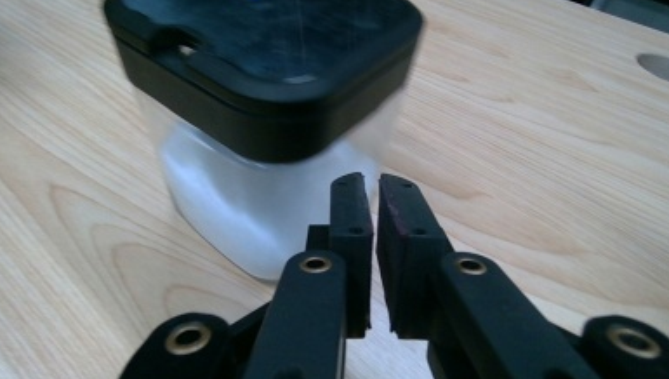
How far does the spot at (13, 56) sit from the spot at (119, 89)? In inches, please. 2.8 inches
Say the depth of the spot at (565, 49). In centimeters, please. 31.1 centimeters
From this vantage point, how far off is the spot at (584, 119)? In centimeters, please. 24.5 centimeters
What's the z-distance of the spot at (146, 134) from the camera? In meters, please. 0.192 meters
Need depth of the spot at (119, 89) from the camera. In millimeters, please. 213 millimeters
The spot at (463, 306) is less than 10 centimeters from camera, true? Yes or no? yes
